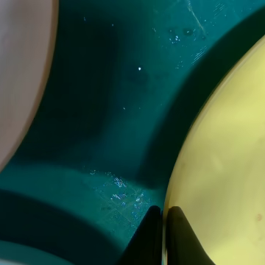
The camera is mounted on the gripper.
Which sits in front relative to the camera, the spot at (42, 23) or the spot at (130, 180)?
Answer:
the spot at (42, 23)
How far back from the lens is the spot at (171, 29)? No need to be exact.
Answer:
~3 inches
The spot at (104, 218) is less than 3.4 inches from camera, true?
Answer:
no
In this picture, how far from the camera is the spot at (135, 84)? No need to be exact.
Answer:
~4 inches
